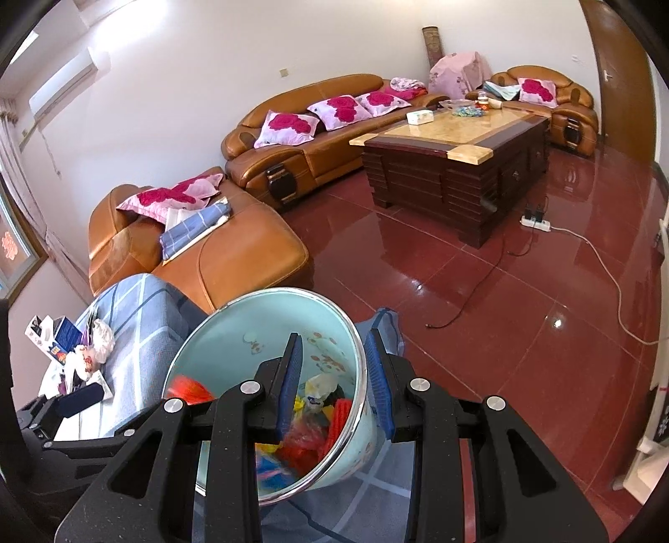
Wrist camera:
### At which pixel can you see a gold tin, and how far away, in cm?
Not visible.

### Does the basin appear closer to the camera than the spot at (402, 278) in this picture?
Yes.

### how far away is the dark wooden coffee table from the camera in this shot
(in cm)
88.7

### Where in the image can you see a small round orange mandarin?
No small round orange mandarin visible.

### Checking: how far is the red tiled floor at (523, 313) from my camera right now (cm)?
73.6

### Point to the power strip.
(535, 224)

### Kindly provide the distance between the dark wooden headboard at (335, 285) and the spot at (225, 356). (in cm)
Not found.

